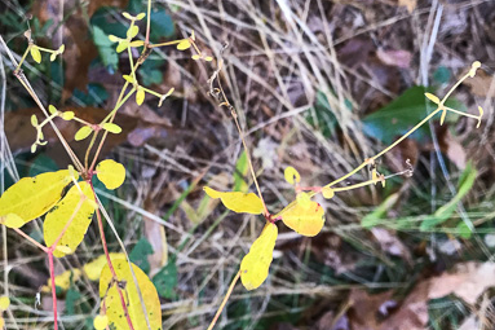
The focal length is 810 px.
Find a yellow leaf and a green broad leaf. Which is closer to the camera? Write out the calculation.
Yellow leaf: pixel (136, 309), depth ≈ 35.4 cm
Green broad leaf: pixel (400, 117), depth ≈ 44.2 cm
Compare the depths: 35.4 < 44.2
Closer: yellow leaf
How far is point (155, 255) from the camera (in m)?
0.433
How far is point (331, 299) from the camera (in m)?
0.461
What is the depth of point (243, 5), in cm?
44.4
